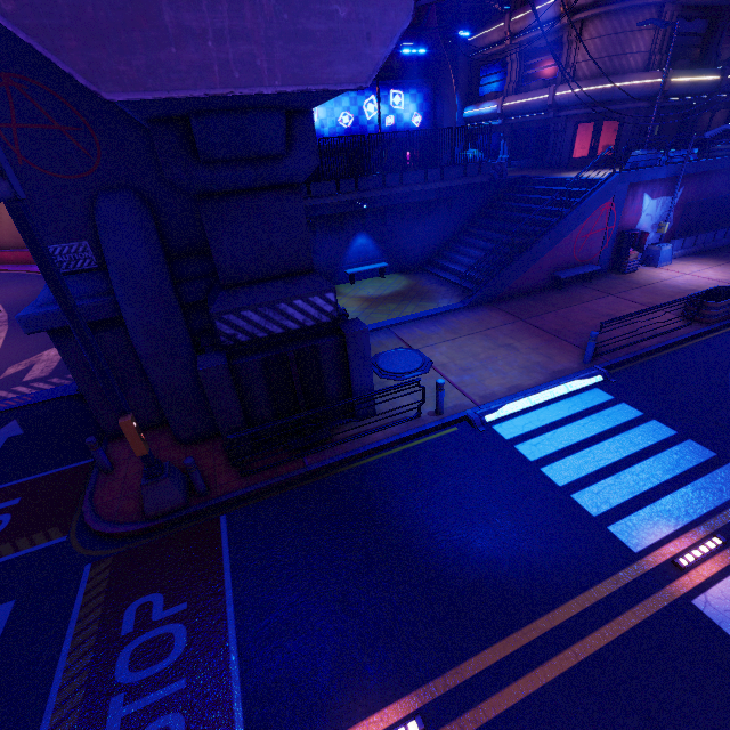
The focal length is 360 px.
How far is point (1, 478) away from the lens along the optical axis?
31.6ft

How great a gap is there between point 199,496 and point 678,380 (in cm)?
1355

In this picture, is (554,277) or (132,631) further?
(554,277)

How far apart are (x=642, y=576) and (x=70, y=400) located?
16508 mm

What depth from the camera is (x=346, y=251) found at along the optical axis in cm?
1977

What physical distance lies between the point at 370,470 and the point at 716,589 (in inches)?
252

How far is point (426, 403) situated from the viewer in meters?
10.6

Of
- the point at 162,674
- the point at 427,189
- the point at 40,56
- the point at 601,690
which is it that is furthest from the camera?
the point at 427,189

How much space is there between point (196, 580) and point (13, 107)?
982cm

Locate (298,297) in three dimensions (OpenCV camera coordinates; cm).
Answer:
(-158, -160, 862)

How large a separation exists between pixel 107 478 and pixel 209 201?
7103 mm

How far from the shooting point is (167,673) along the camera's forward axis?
559cm

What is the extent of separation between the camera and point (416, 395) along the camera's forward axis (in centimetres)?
1096

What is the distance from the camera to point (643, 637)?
18.0 ft

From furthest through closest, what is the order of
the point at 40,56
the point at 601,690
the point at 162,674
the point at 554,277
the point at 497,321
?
the point at 554,277
the point at 497,321
the point at 40,56
the point at 162,674
the point at 601,690

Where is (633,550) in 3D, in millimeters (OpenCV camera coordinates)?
(4873, 3362, 6621)

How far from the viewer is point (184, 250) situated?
9.35m

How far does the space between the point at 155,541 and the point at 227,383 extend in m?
3.54

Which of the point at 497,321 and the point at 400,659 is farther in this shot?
the point at 497,321

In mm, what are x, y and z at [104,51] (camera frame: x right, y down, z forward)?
(-2742, -3294, 3840)

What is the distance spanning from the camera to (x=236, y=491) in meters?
8.34

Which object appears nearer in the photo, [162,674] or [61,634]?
[162,674]

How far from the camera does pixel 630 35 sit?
68.0 ft
